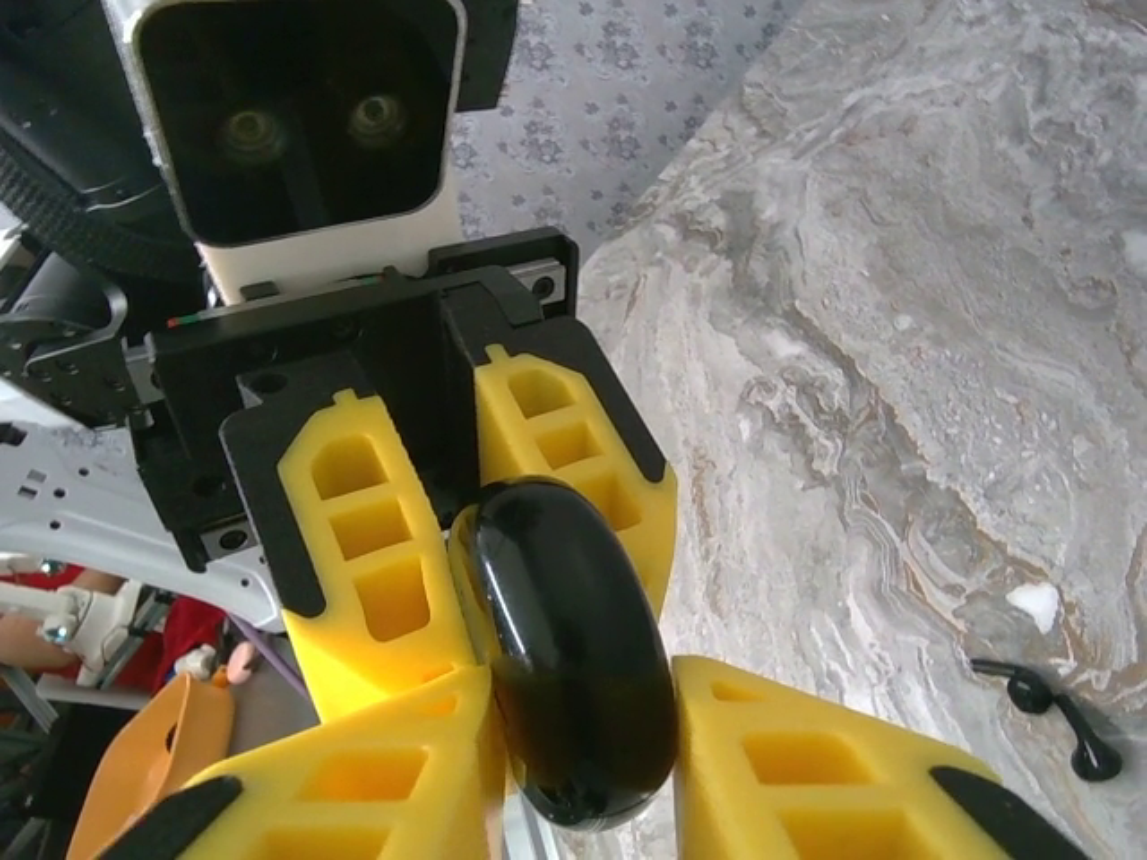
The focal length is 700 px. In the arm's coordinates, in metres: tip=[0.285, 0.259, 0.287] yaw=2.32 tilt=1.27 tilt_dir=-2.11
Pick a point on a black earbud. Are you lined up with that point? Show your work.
Black earbud: pixel (1097, 762)
Where the gripper would land if lowered vertically: (583, 695)
Gap right in the image ≈ 0.020 m
Gap up in the image ≈ 0.040 m (measured in the arm's xy plane; from this camera angle, the point appears below the landing spot)
Image right, in the arm's axes = (cos(yaw), sin(yaw)) = (cos(2.32), sin(2.32)) = (-0.681, 0.732)
Image up, in the arm's axes = (-sin(yaw), cos(yaw)) = (-0.732, -0.681)
Move = gap right · image right + gap up · image up = 0.020 · (-0.681, 0.732) + 0.040 · (-0.732, -0.681) = (-0.043, -0.013) m
Target = tip + move = (0.285, 0.259) + (-0.043, -0.013) = (0.242, 0.246) m
Distance to move = √((-0.043)² + (-0.013)²) = 0.045 m
Lined up (within 0.02 m)? 0.045 ≥ 0.02, so no
